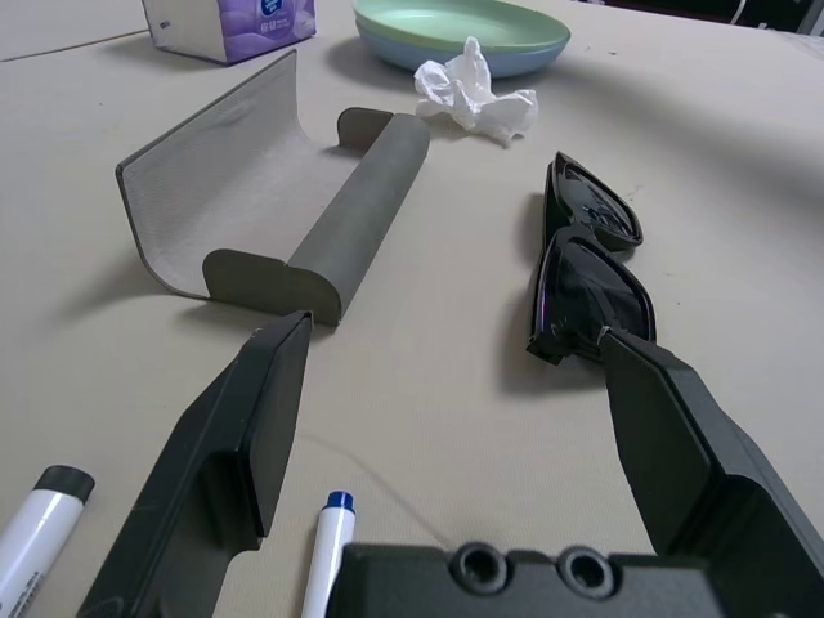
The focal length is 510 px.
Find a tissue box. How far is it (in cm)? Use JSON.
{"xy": [224, 31], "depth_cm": 40.7}
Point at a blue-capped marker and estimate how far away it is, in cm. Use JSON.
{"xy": [336, 522], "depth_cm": 14.3}
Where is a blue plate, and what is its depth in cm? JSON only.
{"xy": [505, 63], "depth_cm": 40.4}
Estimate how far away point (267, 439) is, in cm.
9.0
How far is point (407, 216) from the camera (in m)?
0.27
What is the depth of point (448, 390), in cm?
18.9
